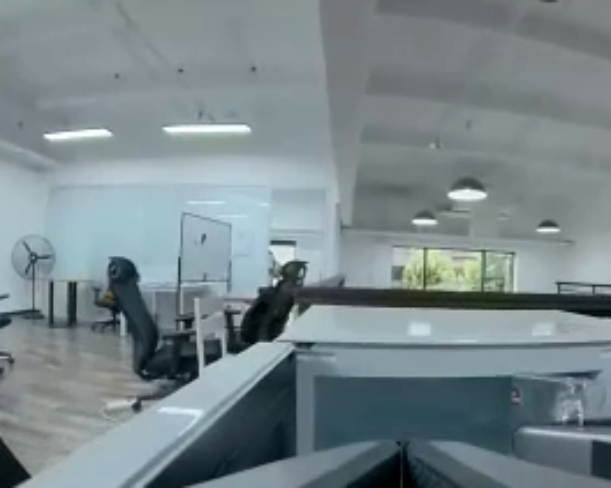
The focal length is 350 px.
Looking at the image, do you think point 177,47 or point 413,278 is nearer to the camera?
point 177,47

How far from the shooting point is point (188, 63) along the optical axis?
528.3cm

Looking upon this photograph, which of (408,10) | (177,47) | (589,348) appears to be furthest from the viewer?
(177,47)

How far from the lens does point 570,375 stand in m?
0.287

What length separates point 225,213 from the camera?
6.958 meters

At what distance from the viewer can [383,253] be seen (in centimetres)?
701.6

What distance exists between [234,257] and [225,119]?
2.697 m

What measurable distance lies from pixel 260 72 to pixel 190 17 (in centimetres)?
147.7

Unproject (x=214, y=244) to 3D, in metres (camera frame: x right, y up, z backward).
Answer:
(-1.606, 0.008, -6.328)

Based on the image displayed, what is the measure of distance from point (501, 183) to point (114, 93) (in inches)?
296.34

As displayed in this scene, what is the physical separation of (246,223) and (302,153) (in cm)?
172.0

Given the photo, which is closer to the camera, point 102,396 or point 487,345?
point 487,345

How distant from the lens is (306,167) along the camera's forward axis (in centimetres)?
695.2

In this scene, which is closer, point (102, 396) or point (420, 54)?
point (102, 396)

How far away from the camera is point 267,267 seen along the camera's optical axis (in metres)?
6.888

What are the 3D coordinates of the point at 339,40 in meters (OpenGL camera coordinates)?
(0.134, 1.082, -1.748)

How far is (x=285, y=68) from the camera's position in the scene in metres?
5.250

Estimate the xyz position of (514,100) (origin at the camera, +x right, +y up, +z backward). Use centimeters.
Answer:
(317.8, 238.1, -469.8)

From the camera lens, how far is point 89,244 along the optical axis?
22.402 ft

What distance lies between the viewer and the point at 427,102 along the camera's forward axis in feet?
17.390

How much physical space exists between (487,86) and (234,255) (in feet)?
17.408

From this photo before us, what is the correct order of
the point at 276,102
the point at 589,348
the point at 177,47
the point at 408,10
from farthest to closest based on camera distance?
the point at 276,102 → the point at 177,47 → the point at 408,10 → the point at 589,348

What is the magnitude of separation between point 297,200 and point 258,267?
1524 millimetres
